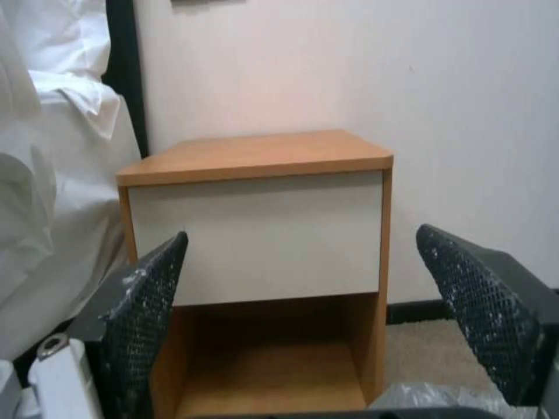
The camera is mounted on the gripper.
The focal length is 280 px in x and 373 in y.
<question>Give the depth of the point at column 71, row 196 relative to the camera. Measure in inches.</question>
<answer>15.5 inches</answer>
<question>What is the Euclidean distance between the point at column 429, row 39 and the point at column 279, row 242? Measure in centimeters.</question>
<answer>56.6 centimeters</answer>
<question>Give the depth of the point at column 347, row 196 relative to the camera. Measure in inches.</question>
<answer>16.5 inches</answer>
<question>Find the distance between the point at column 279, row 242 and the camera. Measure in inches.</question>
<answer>17.0 inches</answer>
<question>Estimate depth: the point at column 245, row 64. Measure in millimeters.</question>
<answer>683 millimeters</answer>
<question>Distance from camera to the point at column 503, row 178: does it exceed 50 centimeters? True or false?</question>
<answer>True</answer>
